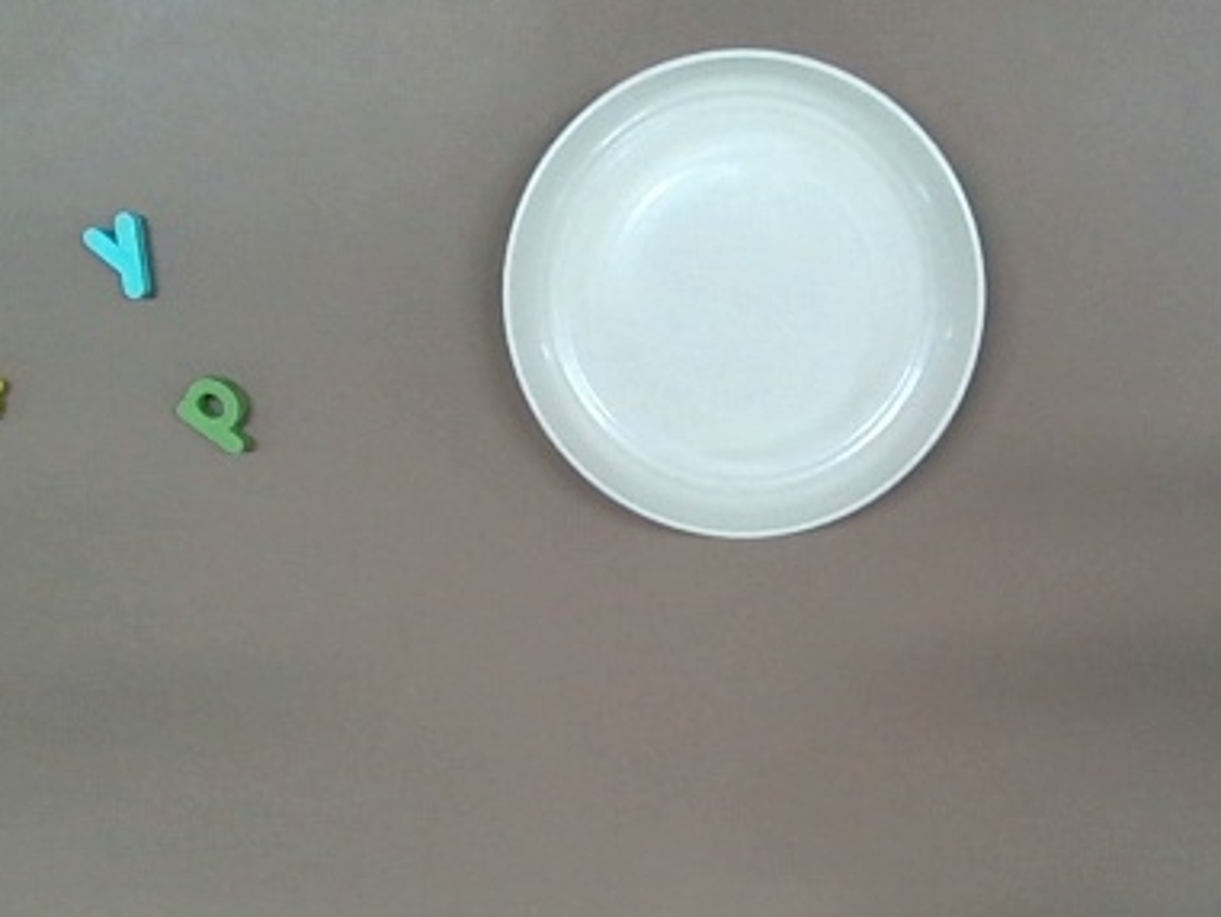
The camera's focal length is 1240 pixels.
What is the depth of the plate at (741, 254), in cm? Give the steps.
True size ~ 19.9 cm
Edge pixels: (743, 49), (743, 537)
Size in the image = 537 - 49 = 488 px
Depth = focal length * true size / size in the image = 1240 * 19.9 / 488 = 50.6 cm
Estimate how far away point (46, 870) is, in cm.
60.9
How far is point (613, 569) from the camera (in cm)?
56.7
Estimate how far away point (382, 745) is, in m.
0.591
